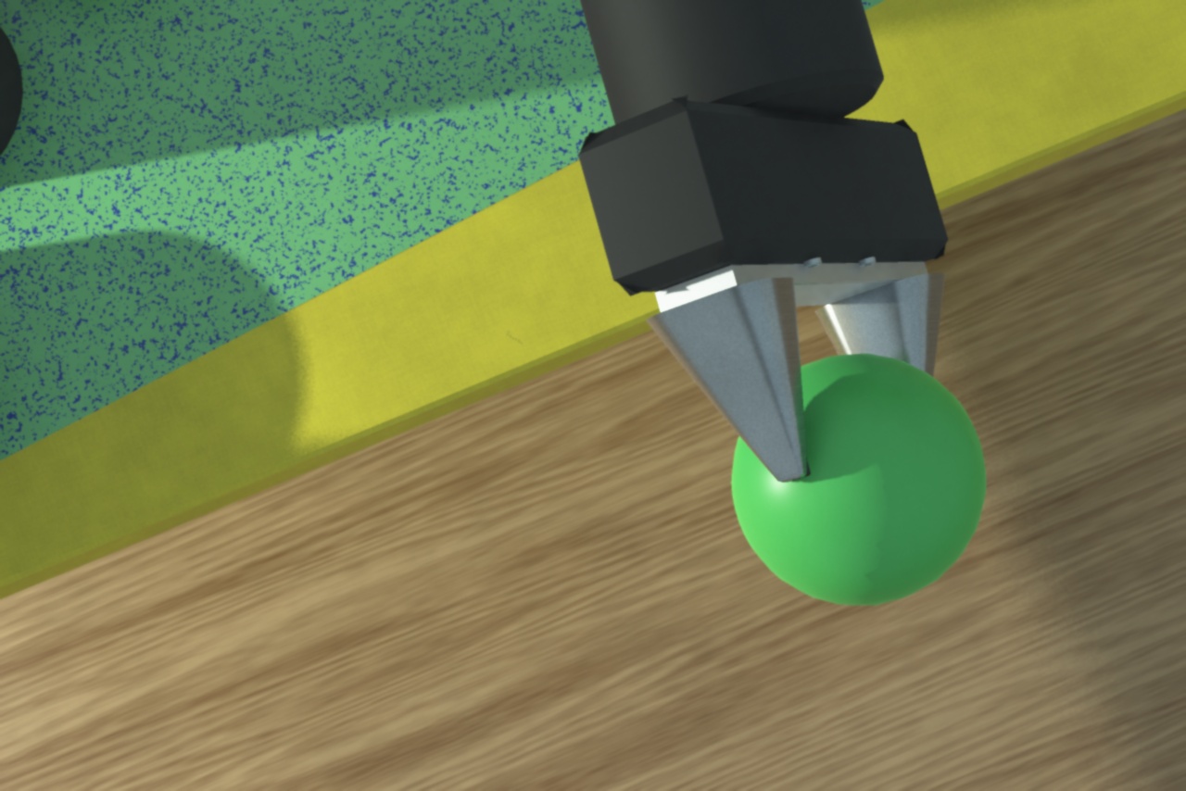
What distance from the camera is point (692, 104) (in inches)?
22.53

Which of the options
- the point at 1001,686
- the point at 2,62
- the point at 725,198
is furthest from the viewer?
the point at 1001,686

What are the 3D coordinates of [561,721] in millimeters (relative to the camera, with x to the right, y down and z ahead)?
(-20, 212, 1529)

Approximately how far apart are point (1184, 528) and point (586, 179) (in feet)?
3.498

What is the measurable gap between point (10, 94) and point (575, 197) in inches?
8.68

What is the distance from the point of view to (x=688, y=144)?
0.564 meters

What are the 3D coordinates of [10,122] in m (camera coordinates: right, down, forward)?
(-0.225, -0.105, 0.908)

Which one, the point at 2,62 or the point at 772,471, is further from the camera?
the point at 2,62

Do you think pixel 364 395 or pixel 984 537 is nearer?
pixel 364 395

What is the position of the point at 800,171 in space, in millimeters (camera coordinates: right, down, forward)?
(53, -58, 606)

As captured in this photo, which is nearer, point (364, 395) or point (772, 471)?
point (772, 471)

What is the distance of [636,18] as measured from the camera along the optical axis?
608mm

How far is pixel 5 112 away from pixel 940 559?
45.6 cm

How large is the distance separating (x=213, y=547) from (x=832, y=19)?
3.307ft

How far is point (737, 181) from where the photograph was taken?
1.883 feet

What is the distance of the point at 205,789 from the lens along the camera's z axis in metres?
1.517

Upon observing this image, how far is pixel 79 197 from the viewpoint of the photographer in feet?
2.994

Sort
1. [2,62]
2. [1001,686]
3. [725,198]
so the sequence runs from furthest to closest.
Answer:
[1001,686] > [2,62] > [725,198]

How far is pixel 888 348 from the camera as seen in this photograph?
0.654 meters

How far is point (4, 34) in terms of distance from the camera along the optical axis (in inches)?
35.69

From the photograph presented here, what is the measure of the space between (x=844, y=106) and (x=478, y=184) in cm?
30.1

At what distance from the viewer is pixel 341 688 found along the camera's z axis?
60.23 inches

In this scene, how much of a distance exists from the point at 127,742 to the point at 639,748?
332mm
